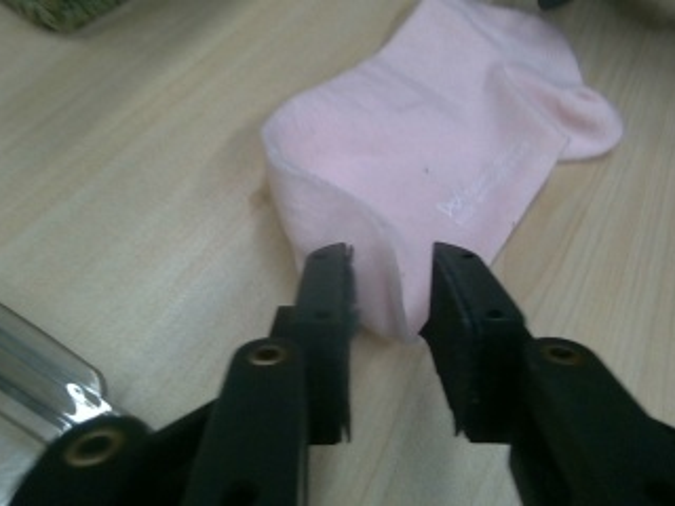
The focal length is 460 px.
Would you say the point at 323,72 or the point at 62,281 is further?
the point at 323,72

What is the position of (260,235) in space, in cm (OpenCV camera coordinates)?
(-2.1, -0.5, 12.7)

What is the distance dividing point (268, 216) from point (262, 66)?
0.058 m

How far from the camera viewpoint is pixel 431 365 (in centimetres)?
12.0

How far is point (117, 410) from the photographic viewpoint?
99mm

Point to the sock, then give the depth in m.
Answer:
(448,138), 0.159 m

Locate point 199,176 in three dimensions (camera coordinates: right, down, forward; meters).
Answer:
(-0.039, -0.022, 0.130)

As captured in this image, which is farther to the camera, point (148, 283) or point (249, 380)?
point (148, 283)

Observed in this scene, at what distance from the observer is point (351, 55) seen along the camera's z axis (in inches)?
6.65

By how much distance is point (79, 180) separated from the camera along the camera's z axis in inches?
4.74

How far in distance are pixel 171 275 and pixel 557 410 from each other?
3.64 inches

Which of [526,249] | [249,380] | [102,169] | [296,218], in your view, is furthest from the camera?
[526,249]

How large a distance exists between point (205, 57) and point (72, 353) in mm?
100

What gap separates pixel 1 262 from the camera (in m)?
0.107

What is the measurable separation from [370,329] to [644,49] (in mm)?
232

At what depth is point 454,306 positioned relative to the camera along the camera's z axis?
81mm

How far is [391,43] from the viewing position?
17.3cm

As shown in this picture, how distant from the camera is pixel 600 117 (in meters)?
0.179
